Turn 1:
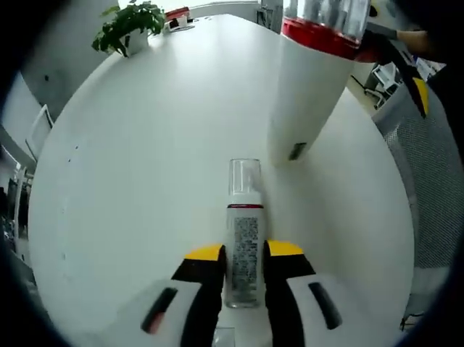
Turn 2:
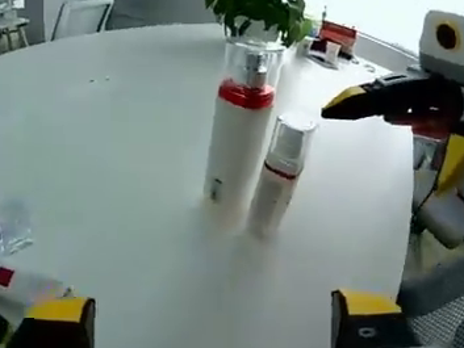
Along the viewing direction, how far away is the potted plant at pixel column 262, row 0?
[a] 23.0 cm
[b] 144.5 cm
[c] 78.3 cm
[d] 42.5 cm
c
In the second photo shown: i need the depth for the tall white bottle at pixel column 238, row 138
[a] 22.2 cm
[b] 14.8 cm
a
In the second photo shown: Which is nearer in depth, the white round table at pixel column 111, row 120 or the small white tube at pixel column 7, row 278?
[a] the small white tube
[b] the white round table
a
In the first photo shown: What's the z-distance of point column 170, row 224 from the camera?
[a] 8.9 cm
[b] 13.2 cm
b
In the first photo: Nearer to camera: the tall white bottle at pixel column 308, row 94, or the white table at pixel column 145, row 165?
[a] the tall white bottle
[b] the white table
a
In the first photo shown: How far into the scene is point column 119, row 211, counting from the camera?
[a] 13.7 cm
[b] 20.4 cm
a
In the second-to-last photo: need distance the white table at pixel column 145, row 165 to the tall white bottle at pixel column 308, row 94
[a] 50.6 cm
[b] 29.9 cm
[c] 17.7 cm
c
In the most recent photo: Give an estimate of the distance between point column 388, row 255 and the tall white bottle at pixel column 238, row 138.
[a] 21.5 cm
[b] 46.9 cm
a
